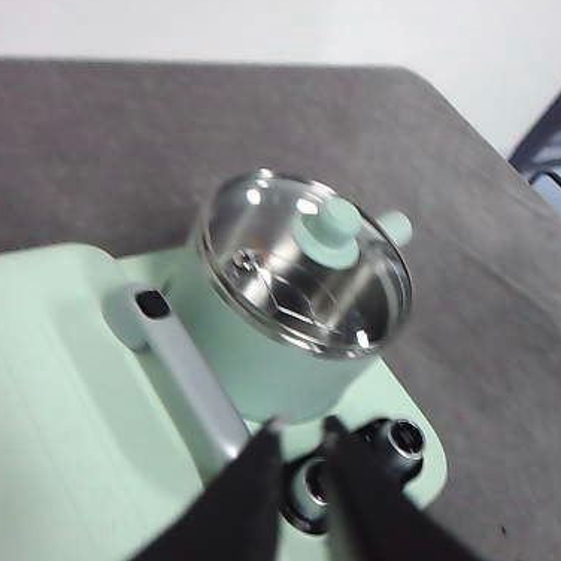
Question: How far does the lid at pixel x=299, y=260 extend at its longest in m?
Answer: roughly 0.155 meters

